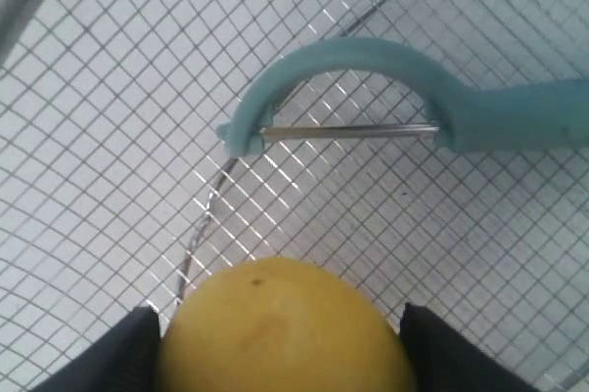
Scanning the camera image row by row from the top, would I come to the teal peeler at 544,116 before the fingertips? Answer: yes
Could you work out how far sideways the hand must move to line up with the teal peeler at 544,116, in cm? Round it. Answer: right 8 cm
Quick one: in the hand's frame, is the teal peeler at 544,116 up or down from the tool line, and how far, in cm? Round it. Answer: up 5 cm
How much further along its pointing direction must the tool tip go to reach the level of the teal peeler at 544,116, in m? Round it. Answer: roughly 0.04 m
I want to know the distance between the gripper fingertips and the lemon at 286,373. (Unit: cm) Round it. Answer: roughly 3 cm
